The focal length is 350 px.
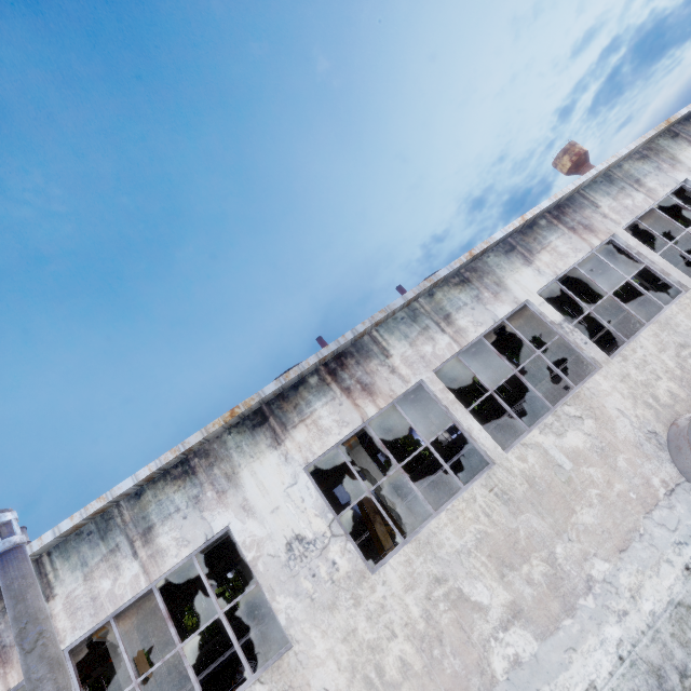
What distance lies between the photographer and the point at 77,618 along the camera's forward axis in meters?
6.96

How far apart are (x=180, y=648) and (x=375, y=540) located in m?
14.9

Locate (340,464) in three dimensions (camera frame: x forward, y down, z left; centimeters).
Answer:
(2553, 882, 36)

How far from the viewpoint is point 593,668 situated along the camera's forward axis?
6637 mm

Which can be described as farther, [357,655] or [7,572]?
[357,655]

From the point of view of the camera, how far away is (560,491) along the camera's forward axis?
792 centimetres

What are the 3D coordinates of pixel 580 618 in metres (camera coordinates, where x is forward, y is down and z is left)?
(6.96, 5.49, -4.73)

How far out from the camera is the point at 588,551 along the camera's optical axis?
7.44 metres

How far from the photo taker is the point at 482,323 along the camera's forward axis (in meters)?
9.70

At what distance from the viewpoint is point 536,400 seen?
826 inches

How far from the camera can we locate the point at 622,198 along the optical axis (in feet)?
38.2

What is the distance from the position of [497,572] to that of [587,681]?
88.4 inches

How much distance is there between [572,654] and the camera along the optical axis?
672cm

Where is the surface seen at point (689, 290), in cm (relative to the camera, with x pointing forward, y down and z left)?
(1014, -160, -1009)

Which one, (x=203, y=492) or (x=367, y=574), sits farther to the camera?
(x=203, y=492)

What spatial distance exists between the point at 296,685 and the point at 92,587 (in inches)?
181

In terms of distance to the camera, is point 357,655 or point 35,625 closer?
point 35,625

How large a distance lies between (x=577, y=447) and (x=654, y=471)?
176 cm

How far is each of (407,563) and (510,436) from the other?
874 inches

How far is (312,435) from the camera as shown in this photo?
8.44m

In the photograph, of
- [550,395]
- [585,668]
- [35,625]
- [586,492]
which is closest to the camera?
[35,625]

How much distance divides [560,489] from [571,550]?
3.95 feet

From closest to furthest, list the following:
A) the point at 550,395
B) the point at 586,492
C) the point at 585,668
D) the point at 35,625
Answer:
the point at 35,625
the point at 585,668
the point at 586,492
the point at 550,395
